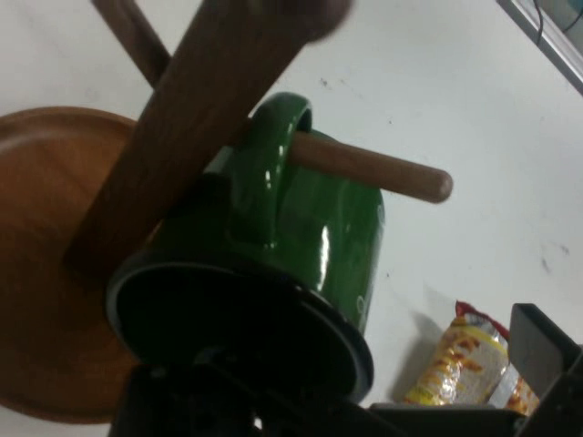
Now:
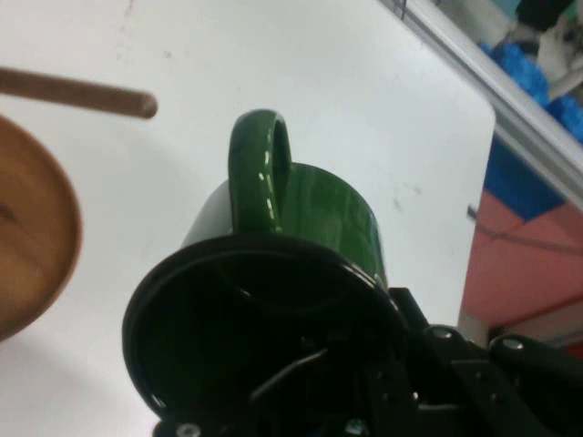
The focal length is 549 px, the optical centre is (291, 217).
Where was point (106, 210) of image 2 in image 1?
hidden
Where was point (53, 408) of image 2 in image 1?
out of view
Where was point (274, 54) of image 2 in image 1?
[425, 87]
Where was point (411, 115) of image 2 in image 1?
[558, 163]
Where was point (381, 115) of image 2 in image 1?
[528, 161]
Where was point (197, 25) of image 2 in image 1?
[353, 51]
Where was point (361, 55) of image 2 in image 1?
[509, 94]
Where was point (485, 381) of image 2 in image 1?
on the gripper
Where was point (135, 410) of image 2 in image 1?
out of view
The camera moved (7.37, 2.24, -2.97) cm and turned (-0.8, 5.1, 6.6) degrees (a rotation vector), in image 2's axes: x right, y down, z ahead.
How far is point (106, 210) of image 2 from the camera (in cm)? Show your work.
In image 1: hidden, so can't triangulate
Depth by eye ≈ 34.9 cm
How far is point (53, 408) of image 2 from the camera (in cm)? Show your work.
In image 1: out of view, so can't triangulate
Depth by eye ≈ 28.7 cm
